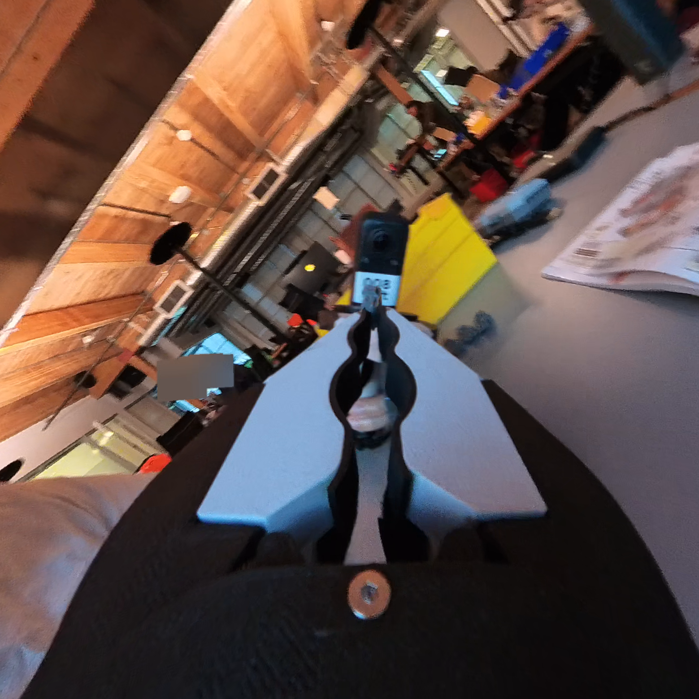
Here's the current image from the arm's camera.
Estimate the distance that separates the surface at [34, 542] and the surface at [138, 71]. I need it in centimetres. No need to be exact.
roughly 365 centimetres
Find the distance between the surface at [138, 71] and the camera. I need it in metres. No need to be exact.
roughly 2.86 metres
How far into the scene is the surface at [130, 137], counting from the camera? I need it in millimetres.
roughly 3205 millimetres
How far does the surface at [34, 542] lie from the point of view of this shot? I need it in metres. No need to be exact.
roughly 0.35 metres
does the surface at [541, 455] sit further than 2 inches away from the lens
yes
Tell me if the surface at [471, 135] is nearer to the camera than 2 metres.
no
